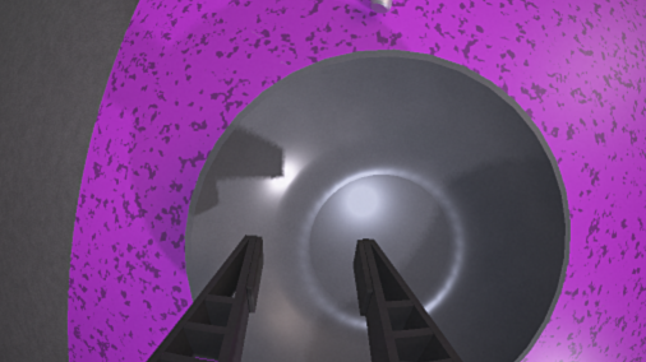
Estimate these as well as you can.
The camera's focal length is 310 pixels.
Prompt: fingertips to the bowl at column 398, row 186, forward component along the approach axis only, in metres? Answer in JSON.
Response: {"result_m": 0.040}

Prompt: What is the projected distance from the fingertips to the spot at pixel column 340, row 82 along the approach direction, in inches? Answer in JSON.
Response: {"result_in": 1.7}

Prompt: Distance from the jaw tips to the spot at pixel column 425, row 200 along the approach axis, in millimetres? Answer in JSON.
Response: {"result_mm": 34}

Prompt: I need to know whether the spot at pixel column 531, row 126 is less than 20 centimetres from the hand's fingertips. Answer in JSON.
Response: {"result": true}

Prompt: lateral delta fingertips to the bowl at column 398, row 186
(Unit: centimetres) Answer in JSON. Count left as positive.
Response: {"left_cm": -4.1}

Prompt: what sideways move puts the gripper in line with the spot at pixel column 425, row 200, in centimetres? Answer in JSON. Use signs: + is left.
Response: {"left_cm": -5.3}

